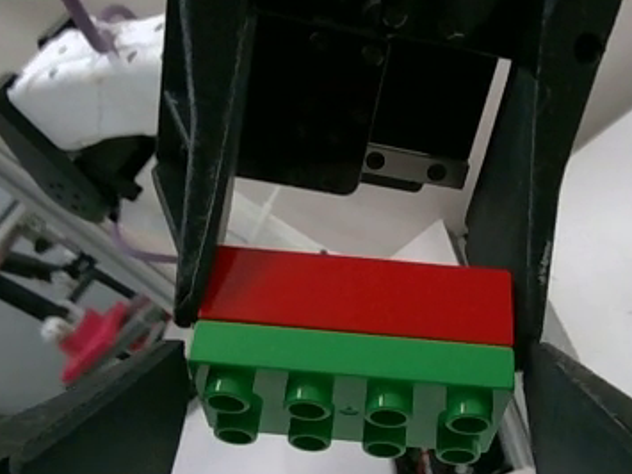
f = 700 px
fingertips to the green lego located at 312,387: 17 millimeters
